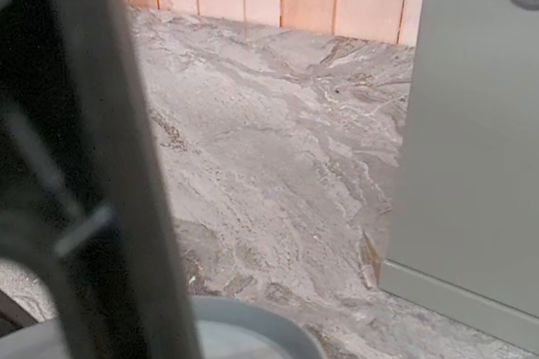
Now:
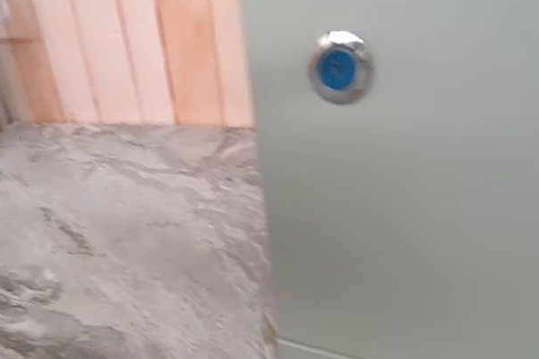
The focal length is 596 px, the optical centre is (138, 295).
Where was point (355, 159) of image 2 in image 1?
[529, 74]
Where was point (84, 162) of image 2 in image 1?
[181, 54]
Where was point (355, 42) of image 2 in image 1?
out of view
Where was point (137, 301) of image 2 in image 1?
[231, 203]
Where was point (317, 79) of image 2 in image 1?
out of view
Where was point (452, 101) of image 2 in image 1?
out of view
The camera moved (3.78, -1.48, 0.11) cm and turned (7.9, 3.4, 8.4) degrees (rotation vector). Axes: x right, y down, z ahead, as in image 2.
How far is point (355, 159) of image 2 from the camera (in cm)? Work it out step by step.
Same point in image 1: (529, 74)
Lens distortion: small, but non-square pixels can throw off triangulation
Depth by eye ≈ 25.7 cm
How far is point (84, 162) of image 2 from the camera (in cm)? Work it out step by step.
Same point in image 1: (181, 54)
Lens distortion: small, but non-square pixels can throw off triangulation
Depth by eye ≈ 67.2 cm
